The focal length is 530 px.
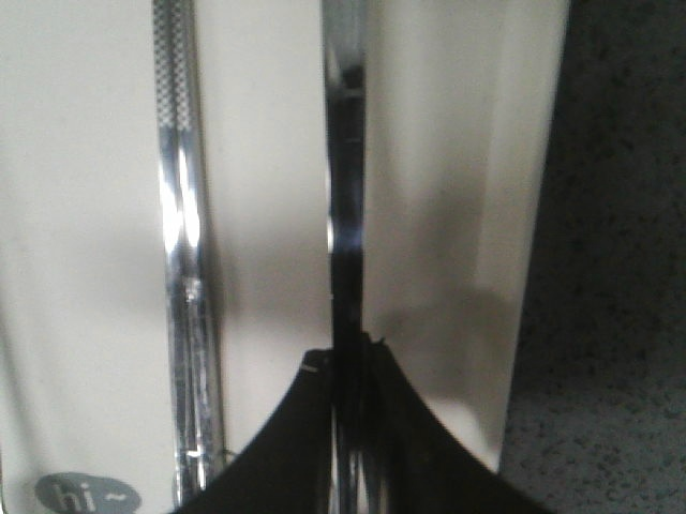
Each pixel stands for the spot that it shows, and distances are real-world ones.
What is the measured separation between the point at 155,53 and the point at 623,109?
0.340 feet

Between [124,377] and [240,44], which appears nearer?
[240,44]

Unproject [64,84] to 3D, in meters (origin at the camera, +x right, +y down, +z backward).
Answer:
(-0.063, -0.037, -0.122)

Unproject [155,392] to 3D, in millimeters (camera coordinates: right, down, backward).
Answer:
(-50, 40, -144)

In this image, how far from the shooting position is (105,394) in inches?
5.71

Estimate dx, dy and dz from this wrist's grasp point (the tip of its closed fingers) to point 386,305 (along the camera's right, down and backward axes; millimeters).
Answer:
(9, -17, -15)

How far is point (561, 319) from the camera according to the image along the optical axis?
0.430 ft

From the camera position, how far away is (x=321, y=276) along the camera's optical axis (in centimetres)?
13.1

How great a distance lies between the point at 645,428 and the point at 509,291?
0.054 metres

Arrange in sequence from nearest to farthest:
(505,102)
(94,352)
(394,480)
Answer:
(394,480) < (505,102) < (94,352)

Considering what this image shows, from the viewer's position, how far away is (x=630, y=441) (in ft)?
0.458

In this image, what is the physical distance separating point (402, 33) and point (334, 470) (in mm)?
98

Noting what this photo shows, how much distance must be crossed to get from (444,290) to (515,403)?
3.7cm

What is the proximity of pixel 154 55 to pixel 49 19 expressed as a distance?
2.4 centimetres

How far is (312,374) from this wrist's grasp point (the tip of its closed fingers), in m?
0.020

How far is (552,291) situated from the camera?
0.129 m

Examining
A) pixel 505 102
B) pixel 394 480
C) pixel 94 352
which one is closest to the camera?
pixel 394 480

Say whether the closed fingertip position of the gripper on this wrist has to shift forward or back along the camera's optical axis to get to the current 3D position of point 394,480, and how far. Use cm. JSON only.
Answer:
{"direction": "back", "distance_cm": 4.6}

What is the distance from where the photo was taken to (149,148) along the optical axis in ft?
0.409

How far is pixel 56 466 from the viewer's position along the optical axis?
15.3 centimetres

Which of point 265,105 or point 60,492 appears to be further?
point 60,492

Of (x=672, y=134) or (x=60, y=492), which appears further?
(x=60, y=492)

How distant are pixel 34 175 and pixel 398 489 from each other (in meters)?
0.112

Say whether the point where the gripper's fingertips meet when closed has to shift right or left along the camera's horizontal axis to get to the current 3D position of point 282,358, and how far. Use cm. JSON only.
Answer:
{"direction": "left", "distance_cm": 1.8}

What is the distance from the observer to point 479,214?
123mm

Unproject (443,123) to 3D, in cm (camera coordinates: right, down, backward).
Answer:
(2.3, -2.7, -11.8)

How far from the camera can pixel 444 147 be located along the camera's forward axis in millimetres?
120
